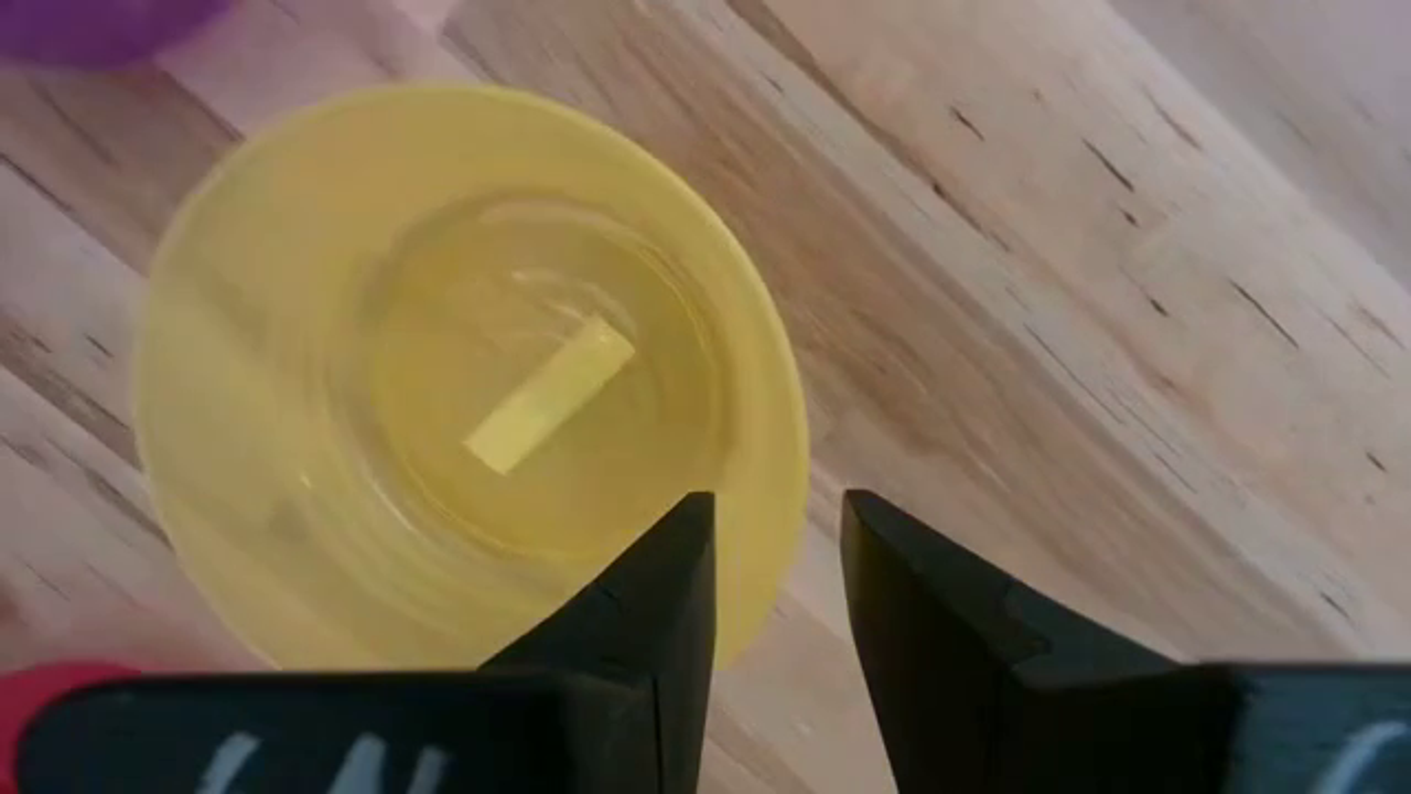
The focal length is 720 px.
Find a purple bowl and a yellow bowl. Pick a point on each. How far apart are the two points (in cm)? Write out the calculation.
Purple bowl: pixel (84, 34), depth ≈ 14.8 cm
Yellow bowl: pixel (464, 353), depth ≈ 16.5 cm
Difference in the image plane ≈ 9.9 cm
Depth difference = 16.5 - 14.8 = 1.7 cm
Total distance = √(difference in the image plane² + depth difference²) = √(9.9² + 1.7²) = 10.0 cm
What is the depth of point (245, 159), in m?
0.157
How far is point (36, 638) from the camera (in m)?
0.194
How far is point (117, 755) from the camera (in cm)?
3.5
